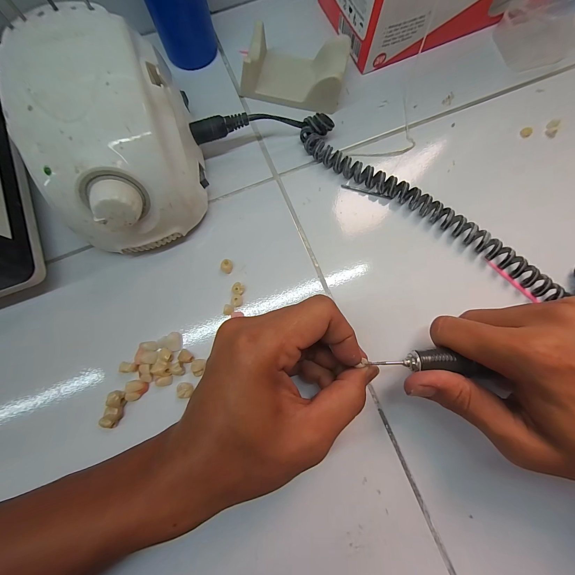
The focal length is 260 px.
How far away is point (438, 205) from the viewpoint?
21.3 centimetres

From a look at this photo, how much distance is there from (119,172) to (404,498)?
292 mm

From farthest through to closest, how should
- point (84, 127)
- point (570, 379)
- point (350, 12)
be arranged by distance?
point (350, 12) → point (84, 127) → point (570, 379)

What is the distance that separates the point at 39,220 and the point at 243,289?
0.173 meters

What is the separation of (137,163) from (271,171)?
0.110 metres

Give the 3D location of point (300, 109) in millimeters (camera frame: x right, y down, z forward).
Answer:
(12, -163, 239)

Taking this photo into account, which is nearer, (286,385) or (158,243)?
(286,385)

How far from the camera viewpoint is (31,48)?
154 millimetres

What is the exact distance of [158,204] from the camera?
18.1 cm

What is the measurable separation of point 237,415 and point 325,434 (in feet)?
0.161

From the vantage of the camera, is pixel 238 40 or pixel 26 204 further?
pixel 238 40

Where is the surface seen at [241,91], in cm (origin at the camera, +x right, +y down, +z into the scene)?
(-4.3, -18.4, 24.5)

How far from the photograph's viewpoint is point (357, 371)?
6.69 inches

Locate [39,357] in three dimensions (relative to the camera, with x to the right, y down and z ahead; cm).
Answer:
(-37.8, 10.7, 39.8)

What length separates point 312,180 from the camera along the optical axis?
0.764 feet

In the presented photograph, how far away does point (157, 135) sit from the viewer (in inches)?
6.57

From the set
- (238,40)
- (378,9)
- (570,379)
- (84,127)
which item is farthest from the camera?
(238,40)

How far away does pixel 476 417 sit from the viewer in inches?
6.00

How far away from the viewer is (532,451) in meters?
0.138

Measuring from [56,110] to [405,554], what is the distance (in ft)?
1.187

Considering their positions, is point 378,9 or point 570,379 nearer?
point 570,379

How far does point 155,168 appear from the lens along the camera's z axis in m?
0.170
